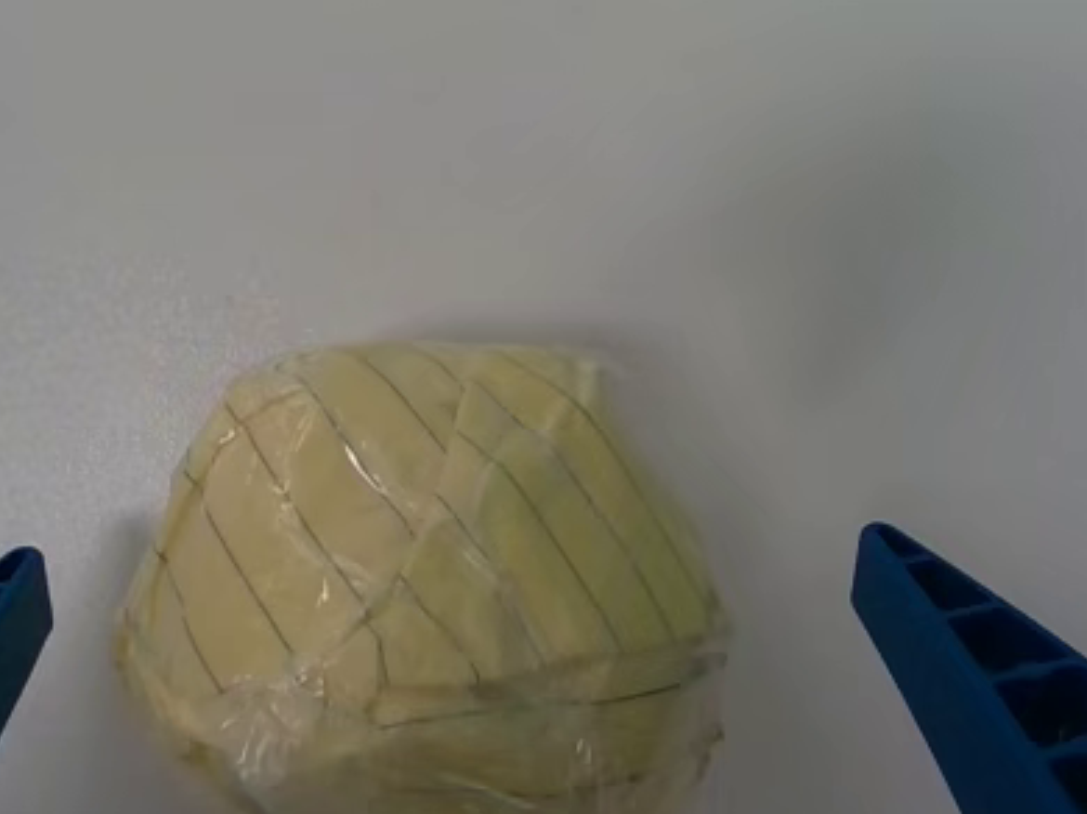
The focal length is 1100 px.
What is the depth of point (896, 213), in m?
0.17
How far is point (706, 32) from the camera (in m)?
0.17
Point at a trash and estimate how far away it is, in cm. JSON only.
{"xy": [436, 625], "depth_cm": 10.0}
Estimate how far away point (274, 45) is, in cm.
17.3
